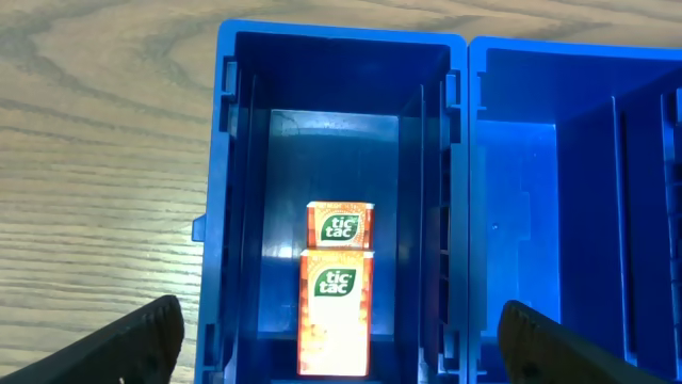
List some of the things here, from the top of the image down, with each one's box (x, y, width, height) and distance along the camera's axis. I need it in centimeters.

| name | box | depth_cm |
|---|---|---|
| blue plastic bin | [193, 20, 489, 364] | 21.3 |
| orange tic tac box | [307, 202, 67, 48] | 17.0 |
| orange tic tac box | [297, 250, 76, 127] | 15.5 |

